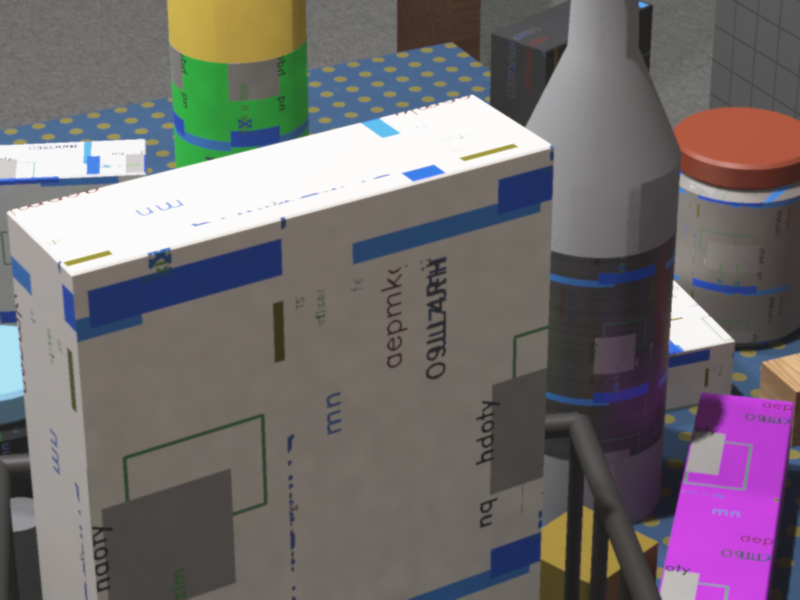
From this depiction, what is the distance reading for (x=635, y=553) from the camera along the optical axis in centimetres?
87.6

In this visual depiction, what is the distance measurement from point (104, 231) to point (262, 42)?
496mm

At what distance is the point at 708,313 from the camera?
1.272m

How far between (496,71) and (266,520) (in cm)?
48.8

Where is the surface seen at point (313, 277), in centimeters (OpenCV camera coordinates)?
(-3.0, -0.8, 79.6)

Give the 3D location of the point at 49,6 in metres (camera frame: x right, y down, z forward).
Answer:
(-0.560, -0.469, 3.709)

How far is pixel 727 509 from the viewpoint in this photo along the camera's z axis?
42.18 inches

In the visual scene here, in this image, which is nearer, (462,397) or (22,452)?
(462,397)

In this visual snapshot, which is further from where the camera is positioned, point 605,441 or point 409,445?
point 605,441

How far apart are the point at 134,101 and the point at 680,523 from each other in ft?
7.898

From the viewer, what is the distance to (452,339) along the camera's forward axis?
2.762 feet

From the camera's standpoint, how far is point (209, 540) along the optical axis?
2.693 feet

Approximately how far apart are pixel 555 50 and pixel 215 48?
18.3 centimetres

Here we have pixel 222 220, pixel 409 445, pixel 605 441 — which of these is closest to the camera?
pixel 222 220

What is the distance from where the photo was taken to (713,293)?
126.5 centimetres

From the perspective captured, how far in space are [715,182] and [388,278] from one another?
18.15 inches

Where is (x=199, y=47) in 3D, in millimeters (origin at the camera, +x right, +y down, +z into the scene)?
(-108, -136, 1254)

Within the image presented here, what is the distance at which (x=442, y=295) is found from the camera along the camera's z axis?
831 mm

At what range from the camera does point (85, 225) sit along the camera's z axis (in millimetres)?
774

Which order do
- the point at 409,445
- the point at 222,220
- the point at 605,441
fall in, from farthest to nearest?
1. the point at 605,441
2. the point at 409,445
3. the point at 222,220

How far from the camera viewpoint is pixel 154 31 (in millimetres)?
3616

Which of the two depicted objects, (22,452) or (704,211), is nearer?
(22,452)

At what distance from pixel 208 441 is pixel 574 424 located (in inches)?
8.23
